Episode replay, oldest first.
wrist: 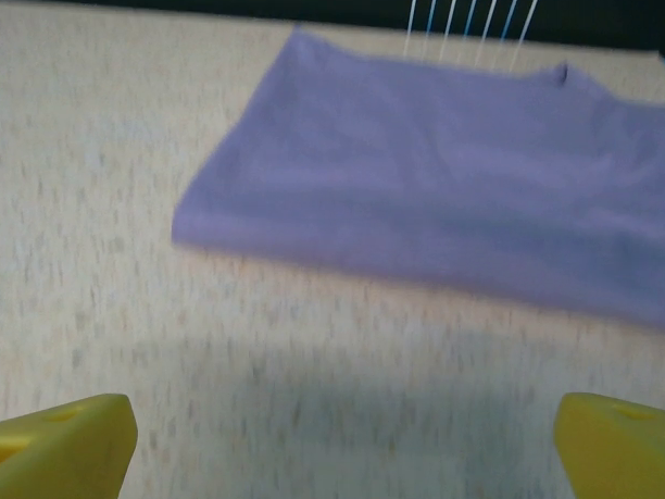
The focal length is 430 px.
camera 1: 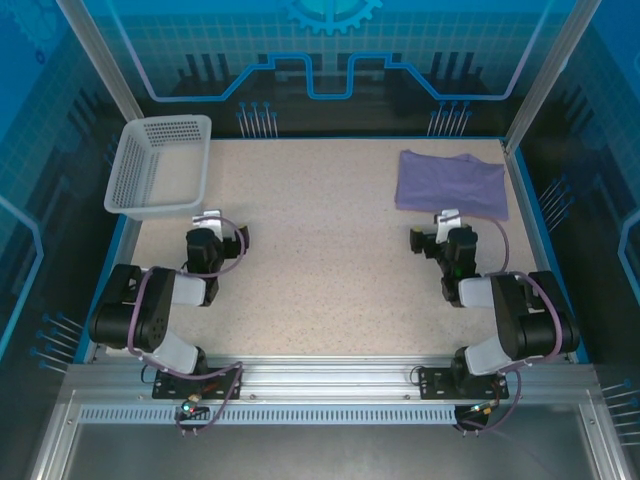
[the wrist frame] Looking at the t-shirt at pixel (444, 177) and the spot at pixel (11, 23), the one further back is the spot at pixel (11, 23).
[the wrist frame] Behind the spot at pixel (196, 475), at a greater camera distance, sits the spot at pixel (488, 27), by 25.8 cm.
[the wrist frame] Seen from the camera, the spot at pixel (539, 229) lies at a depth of 21.7 cm.
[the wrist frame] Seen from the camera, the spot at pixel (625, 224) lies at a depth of 22.3 cm.
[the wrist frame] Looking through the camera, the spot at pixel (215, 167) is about 23.2 cm away.
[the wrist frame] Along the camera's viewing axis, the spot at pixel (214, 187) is 22.3 cm out.
